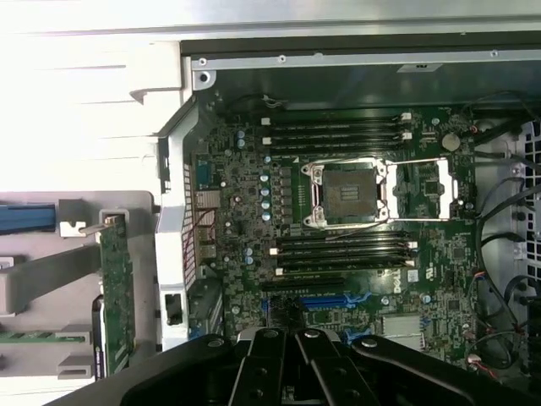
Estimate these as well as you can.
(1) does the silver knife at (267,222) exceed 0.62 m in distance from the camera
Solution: not in this picture
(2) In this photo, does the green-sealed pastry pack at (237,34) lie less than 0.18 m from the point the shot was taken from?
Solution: no green-sealed pastry pack in view
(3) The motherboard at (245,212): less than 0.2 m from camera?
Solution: no
